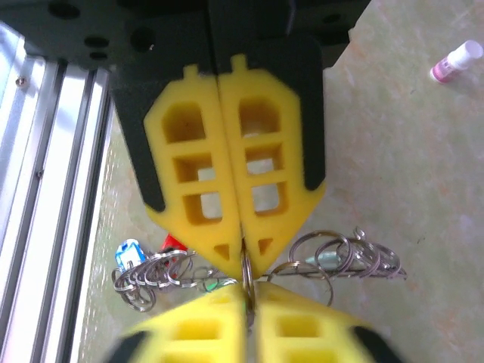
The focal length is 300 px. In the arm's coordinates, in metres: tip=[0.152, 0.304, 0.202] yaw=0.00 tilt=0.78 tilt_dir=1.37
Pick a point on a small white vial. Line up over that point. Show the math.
Small white vial: pixel (461, 58)
Spot straight below the gripper: (208, 288)
Gap right in the picture ≈ 0.294 m
Gap up in the picture ≈ 0.255 m
Picture right, in the arm's axes = (cos(yaw), sin(yaw)) = (cos(0.00), sin(0.00)) = (1.000, 0.000)
Picture up, in the arm's axes = (-sin(yaw), cos(yaw)) = (0.000, 1.000)
Move = gap right × picture right + gap up × picture up = 0.294 × (1.000, 0.000) + 0.255 × (0.000, 1.000) = (0.294, 0.255) m
Goal = tip + move = (0.152, 0.304) + (0.294, 0.255) = (0.446, 0.559) m
Length of the move = √(0.294² + 0.255²) = 0.389 m
Lined up already (within 0.02 m)? 0.389 ≥ 0.02, so no
